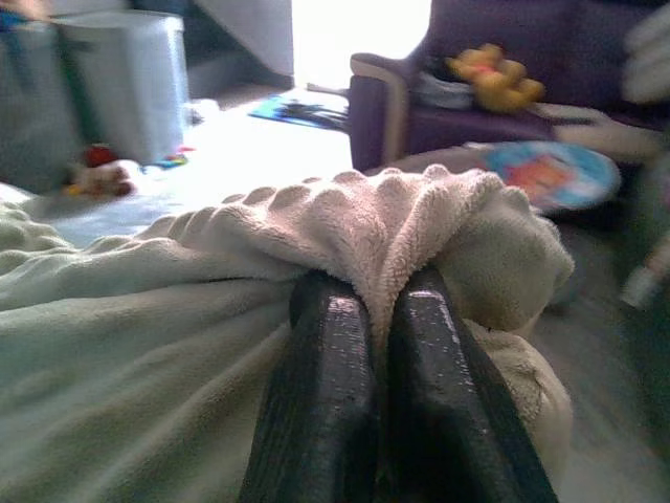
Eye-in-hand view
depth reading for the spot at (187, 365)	98 mm
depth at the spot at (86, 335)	105 mm
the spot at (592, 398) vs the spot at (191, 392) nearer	the spot at (191, 392)
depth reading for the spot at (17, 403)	97 mm
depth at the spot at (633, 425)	926 mm
